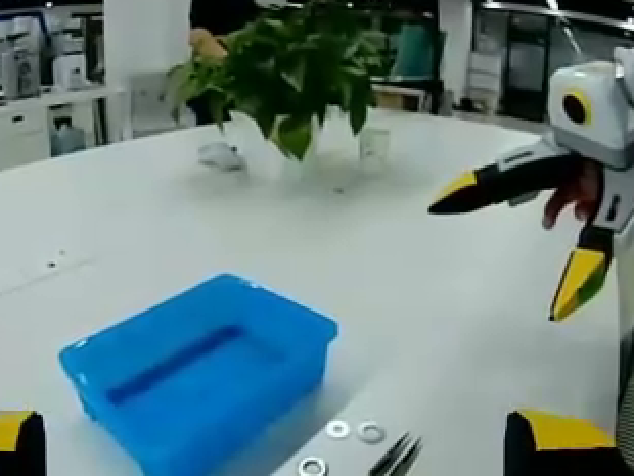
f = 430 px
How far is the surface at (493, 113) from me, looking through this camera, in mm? 6055 mm
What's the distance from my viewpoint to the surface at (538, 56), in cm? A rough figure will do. 539 cm
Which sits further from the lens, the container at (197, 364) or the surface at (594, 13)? the surface at (594, 13)
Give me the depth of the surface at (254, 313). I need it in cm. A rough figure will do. 36 cm
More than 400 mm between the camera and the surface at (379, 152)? yes
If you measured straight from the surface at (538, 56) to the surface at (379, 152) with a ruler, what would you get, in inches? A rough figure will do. 238 in
